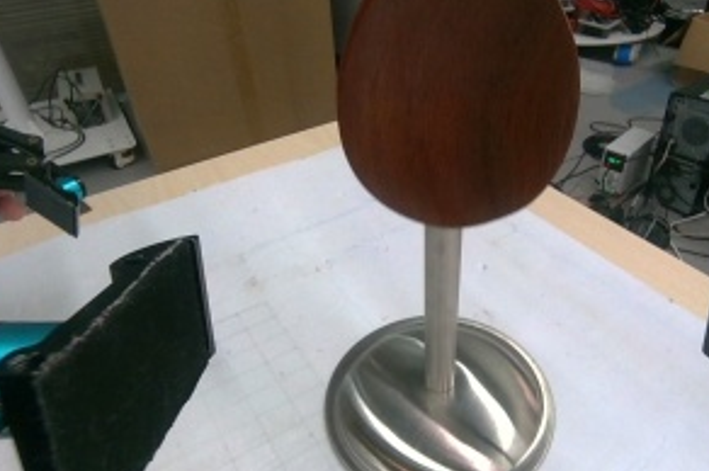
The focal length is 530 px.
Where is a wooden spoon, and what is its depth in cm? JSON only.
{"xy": [460, 66], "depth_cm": 15.3}
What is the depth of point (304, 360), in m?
0.377
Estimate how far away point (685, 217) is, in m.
1.623
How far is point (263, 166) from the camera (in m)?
0.630
